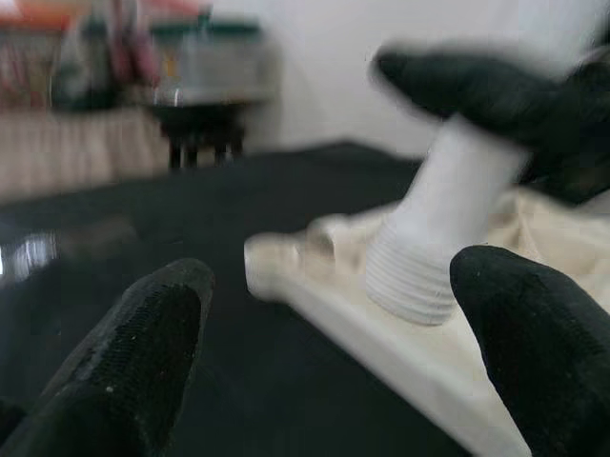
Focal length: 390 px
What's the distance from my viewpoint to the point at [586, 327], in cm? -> about 6.3 centimetres
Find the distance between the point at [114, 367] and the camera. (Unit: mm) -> about 60 millimetres
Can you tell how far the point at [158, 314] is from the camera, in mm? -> about 72 millimetres
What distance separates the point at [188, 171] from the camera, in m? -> about 0.825 metres
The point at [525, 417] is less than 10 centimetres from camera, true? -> yes
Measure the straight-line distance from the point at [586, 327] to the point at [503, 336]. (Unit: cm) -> about 1.7 centimetres
